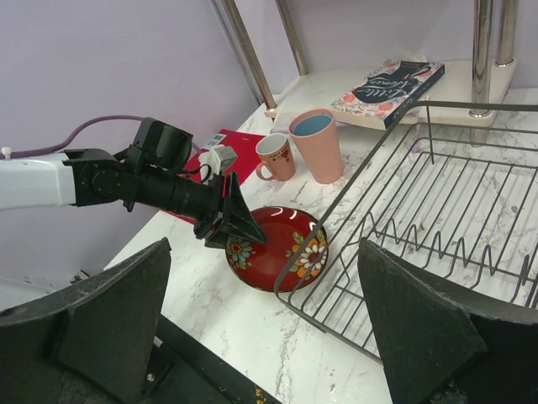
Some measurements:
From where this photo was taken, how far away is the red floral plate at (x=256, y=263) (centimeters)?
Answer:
53
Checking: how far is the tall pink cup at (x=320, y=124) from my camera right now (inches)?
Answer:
24
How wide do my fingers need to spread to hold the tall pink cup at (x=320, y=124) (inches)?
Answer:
3
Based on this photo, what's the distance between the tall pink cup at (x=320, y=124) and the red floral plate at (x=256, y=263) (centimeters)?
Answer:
28
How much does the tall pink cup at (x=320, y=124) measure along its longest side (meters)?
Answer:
0.14
